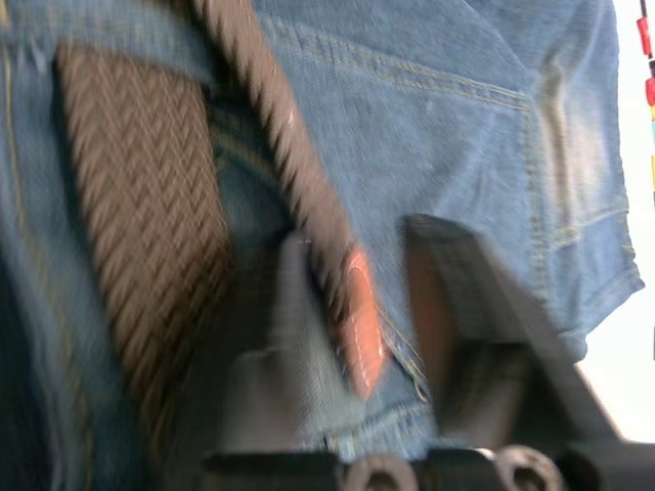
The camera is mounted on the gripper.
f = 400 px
[INFO] distance camera to the spot at (209,135): 10.4 centimeters
[INFO] distance camera to the spot at (622,223): 38.8 centimeters
[INFO] distance camera to the spot at (214,99): 10.7 centimeters
[INFO] distance camera to the spot at (488,292): 6.5 centimeters
[INFO] distance camera to the spot at (199,205): 9.3 centimeters
[INFO] distance camera to the spot at (372,240): 15.0 centimeters
[INFO] the spot at (234,243) observed depth: 9.6 centimeters
